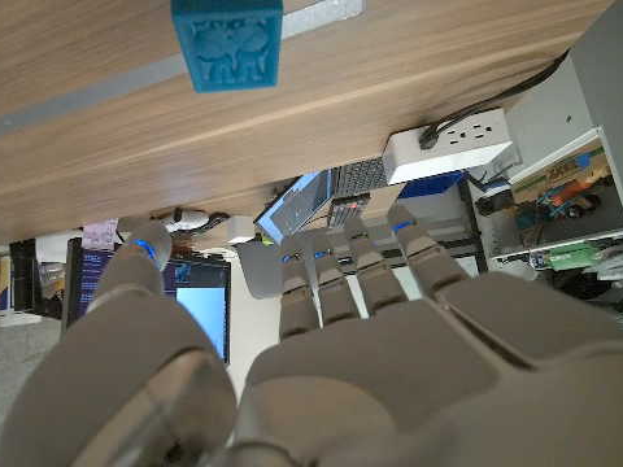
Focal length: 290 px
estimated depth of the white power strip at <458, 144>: 40.8cm
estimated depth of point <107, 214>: 47.8cm
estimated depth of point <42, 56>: 19.0cm
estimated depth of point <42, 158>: 29.4cm
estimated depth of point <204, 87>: 18.3cm
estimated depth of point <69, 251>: 52.0cm
